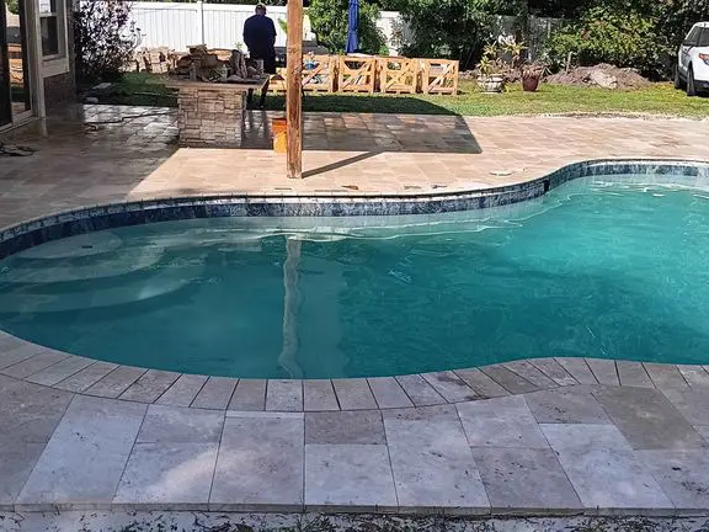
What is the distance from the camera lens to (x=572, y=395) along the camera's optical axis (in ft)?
11.9

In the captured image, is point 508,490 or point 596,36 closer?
point 508,490

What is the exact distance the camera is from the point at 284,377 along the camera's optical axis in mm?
4684

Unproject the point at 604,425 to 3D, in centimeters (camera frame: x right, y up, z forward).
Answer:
(99, -63, 335)

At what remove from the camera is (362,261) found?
21.8 ft

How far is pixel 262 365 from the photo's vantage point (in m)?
4.85

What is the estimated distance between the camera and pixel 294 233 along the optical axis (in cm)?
713

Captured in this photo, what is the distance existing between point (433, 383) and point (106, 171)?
515 centimetres

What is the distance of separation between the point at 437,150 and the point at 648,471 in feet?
22.8

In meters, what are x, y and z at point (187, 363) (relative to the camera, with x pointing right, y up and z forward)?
(-0.95, -0.56, 4.83)

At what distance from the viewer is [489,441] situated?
3200mm

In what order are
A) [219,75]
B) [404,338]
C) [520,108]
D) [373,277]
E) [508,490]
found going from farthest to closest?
[520,108] > [219,75] > [373,277] > [404,338] > [508,490]

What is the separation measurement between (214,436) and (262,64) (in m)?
8.10

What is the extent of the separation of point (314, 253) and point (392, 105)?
7.36 m

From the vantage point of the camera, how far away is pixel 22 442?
121 inches

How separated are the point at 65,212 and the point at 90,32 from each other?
973 cm

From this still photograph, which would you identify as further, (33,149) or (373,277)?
(33,149)

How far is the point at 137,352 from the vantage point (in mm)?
4932

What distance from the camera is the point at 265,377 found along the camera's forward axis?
472 centimetres

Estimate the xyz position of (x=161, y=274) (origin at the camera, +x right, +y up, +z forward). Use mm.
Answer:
(-1411, -58, 6205)

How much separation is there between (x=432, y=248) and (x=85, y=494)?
180 inches

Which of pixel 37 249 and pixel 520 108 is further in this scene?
pixel 520 108

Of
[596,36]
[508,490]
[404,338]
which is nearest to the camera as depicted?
[508,490]
